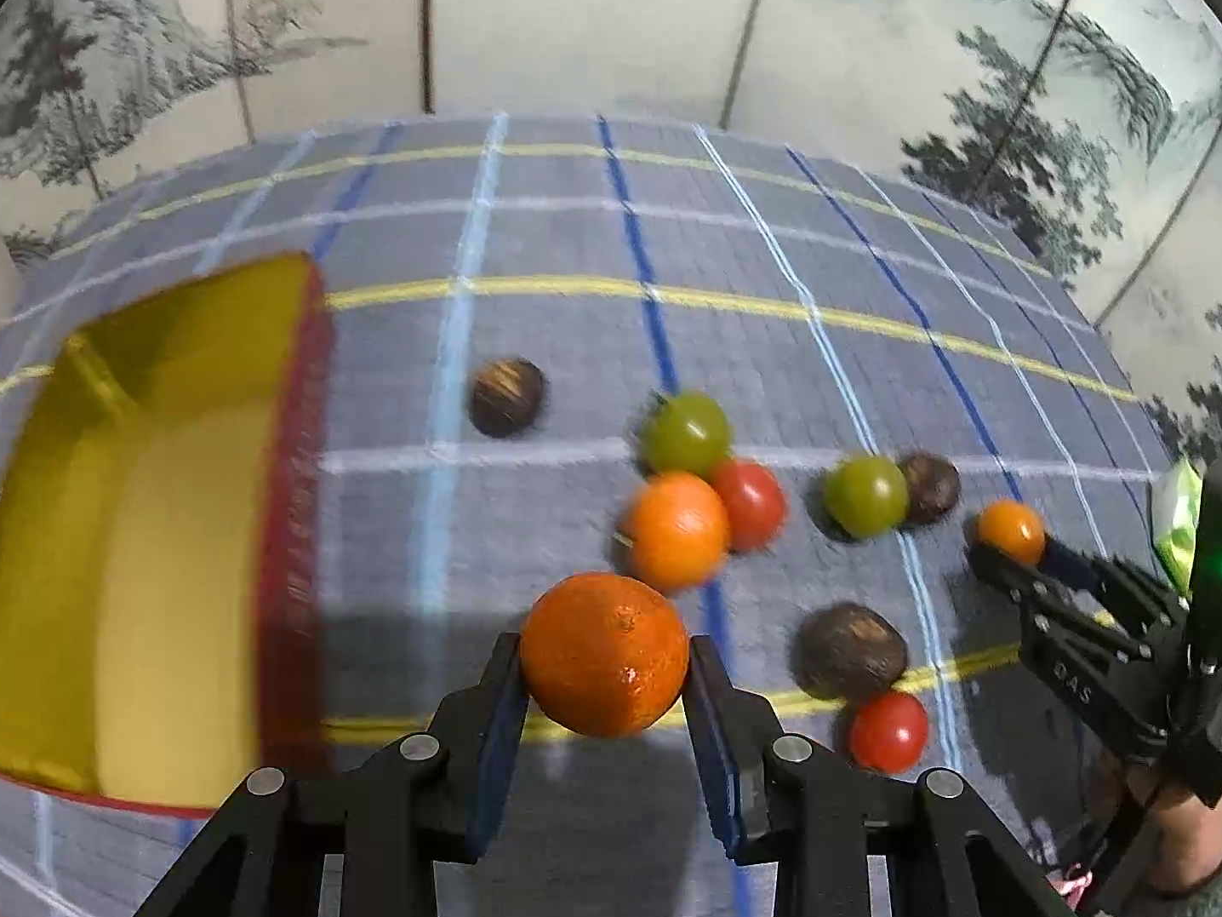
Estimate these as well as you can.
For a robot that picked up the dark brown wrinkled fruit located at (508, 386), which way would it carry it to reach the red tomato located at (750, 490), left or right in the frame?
right
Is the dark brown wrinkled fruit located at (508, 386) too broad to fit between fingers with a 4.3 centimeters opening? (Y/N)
N
